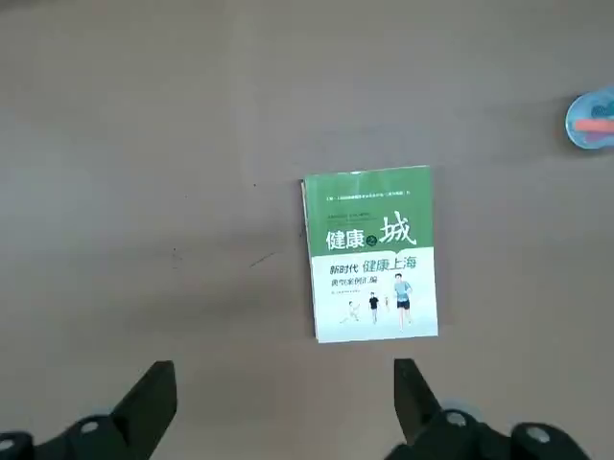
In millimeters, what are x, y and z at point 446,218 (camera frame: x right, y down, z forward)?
(208, -21, 556)

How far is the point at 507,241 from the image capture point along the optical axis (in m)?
0.561

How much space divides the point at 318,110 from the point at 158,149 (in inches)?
9.51

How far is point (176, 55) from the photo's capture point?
53.4 cm

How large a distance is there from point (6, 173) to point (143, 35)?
28.9 centimetres

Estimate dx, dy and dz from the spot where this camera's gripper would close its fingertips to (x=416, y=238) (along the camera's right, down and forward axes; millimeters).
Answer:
(160, -46, 361)

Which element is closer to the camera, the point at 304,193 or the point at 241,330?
the point at 304,193

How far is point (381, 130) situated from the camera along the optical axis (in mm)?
545

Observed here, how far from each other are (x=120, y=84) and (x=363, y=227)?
1.339 feet

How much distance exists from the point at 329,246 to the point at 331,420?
28.6 centimetres

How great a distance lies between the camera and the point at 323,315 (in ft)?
1.734

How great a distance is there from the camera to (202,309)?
0.569 m

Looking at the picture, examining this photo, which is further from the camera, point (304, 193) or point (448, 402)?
point (448, 402)

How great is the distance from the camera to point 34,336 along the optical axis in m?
0.572

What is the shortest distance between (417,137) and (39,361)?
2.214 ft

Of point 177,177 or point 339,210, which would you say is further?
point 177,177

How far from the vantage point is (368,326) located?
53.0cm

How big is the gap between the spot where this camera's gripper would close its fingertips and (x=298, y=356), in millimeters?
443

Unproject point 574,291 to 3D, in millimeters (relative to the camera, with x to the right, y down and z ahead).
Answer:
(410, 93, 568)

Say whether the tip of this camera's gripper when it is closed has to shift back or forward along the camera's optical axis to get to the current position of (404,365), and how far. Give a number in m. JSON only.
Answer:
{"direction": "back", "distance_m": 0.029}

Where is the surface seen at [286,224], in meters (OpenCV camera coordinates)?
(-0.033, -0.010, 0.557)

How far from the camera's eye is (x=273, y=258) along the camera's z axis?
56.1 centimetres

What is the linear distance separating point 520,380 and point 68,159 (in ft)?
2.530

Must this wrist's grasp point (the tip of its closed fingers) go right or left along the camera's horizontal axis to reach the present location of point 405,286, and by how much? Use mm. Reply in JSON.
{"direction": "right", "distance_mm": 146}

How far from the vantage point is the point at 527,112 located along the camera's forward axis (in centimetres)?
54.3
